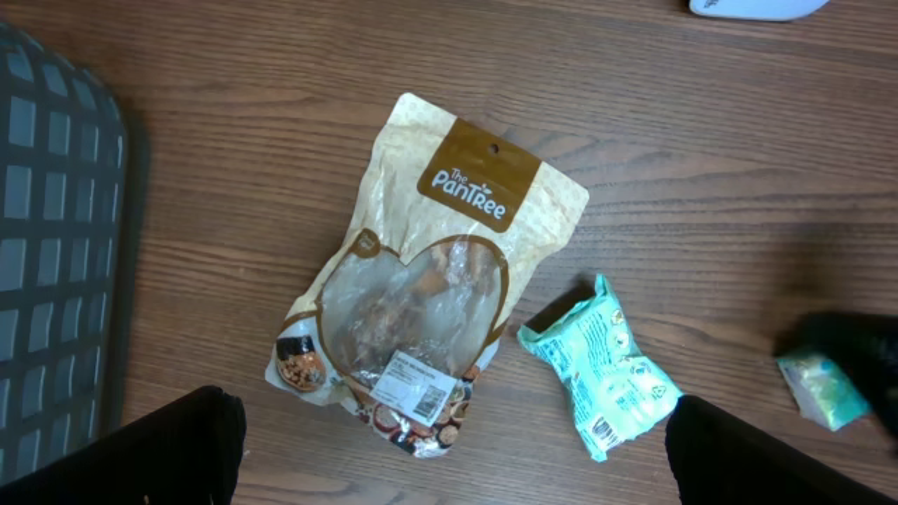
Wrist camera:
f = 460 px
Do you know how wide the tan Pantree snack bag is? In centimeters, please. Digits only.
13.0
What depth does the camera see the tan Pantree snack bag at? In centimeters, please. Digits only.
30.5
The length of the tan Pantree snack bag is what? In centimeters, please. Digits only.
21.7
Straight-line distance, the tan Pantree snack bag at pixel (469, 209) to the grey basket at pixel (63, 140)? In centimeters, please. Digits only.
23.6
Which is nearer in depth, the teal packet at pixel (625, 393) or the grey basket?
grey basket
